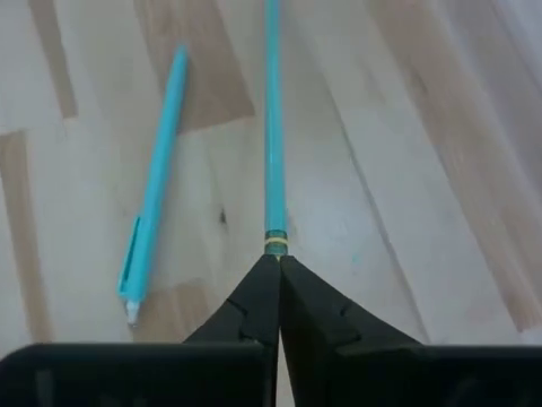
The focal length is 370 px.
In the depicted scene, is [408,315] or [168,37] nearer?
[408,315]

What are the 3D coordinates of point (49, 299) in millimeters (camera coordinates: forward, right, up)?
(162, -103, -44)

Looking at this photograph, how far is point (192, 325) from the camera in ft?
0.55

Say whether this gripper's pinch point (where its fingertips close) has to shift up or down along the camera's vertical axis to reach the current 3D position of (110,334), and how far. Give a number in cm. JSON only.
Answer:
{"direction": "down", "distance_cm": 4.1}

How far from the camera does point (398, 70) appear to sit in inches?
8.53

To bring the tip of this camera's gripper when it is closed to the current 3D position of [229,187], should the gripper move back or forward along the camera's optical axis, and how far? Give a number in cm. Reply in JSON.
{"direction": "forward", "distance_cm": 7.7}

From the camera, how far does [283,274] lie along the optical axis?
9.1 cm

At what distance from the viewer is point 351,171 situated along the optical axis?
197mm

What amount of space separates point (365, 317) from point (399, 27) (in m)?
0.21

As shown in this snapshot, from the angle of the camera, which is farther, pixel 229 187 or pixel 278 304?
pixel 229 187

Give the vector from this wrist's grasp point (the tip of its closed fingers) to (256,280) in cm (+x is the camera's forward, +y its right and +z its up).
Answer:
(-2.4, -0.5, 0.1)

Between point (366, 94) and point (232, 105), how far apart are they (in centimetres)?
7.6

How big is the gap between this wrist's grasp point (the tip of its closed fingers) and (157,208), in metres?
0.09

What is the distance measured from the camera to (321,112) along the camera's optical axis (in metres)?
0.20

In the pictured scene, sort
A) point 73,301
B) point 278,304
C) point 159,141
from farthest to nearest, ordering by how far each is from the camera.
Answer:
point 159,141, point 73,301, point 278,304

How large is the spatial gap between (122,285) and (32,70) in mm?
128

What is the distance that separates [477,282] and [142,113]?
192 millimetres

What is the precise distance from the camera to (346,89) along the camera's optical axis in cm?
20.9

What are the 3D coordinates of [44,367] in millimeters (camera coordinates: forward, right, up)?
(34, -22, -16)

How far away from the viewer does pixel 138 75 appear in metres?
0.20

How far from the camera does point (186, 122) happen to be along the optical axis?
192mm

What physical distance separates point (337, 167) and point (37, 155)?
0.15 m

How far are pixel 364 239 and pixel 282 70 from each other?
10.3 centimetres

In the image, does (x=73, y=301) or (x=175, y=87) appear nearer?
(x=73, y=301)

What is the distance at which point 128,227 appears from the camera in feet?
0.57

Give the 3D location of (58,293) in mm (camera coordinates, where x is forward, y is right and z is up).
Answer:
(163, -100, -42)

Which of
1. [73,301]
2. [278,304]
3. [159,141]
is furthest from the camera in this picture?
[159,141]
